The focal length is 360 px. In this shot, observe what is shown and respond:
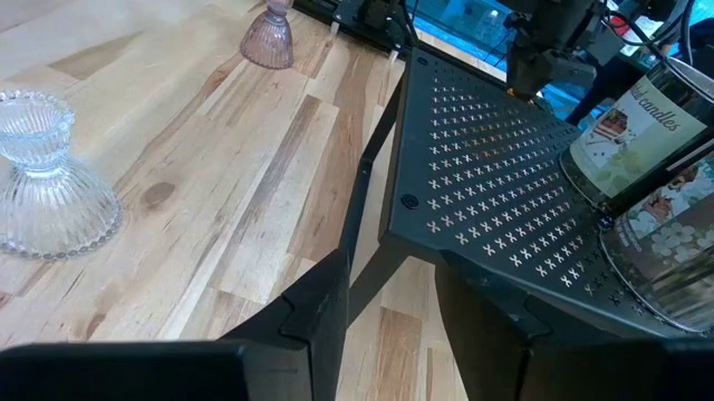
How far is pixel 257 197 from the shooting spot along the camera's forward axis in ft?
1.045

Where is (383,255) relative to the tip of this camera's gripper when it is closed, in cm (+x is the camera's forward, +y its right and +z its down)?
(7.3, -0.1, 0.9)

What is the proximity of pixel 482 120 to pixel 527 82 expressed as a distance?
203mm

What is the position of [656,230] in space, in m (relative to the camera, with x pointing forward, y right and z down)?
(0.196, 0.160, 0.016)

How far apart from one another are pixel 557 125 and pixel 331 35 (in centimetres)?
39.0

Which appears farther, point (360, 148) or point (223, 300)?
point (360, 148)

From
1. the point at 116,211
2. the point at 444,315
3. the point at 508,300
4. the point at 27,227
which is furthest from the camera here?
the point at 116,211

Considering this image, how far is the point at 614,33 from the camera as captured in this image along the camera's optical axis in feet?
1.354

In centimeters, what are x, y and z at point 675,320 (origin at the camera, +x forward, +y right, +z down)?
(19.9, 17.2, 6.6)

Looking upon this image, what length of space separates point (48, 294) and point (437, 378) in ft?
0.868

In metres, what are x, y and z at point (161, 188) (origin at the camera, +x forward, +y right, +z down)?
(0.287, -0.162, -0.010)

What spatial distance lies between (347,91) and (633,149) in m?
0.342

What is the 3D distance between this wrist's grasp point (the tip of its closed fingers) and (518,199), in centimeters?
14.5

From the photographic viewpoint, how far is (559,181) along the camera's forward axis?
10.36 inches

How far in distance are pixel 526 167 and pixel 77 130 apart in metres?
0.350

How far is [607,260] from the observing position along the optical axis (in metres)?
0.217

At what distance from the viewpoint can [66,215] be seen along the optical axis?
0.734 ft

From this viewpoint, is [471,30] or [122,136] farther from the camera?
[471,30]

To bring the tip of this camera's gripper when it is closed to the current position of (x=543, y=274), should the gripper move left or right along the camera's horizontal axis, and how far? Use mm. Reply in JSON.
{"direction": "right", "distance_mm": 83}

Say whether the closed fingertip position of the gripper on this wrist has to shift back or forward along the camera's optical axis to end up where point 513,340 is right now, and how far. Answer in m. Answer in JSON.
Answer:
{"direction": "back", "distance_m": 0.047}

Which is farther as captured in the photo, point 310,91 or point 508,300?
point 310,91

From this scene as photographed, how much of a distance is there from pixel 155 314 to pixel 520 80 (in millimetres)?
443

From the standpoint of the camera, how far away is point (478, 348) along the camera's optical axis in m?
0.077

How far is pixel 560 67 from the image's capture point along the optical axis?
1.266ft

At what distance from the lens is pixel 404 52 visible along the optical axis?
0.613m

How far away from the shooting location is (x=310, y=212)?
13.06 inches

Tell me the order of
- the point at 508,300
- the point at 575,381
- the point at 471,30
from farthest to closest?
the point at 471,30, the point at 508,300, the point at 575,381
